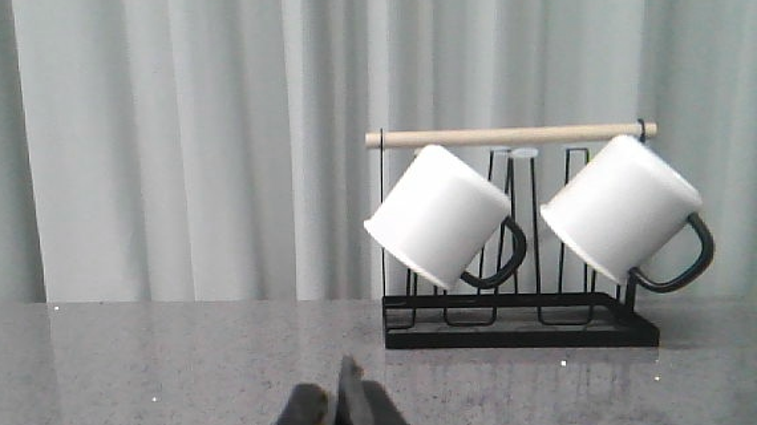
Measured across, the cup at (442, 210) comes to 8.8 centimeters.
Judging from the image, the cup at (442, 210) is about 12.4 centimeters long.
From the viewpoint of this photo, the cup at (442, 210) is 50.9 centimeters away.
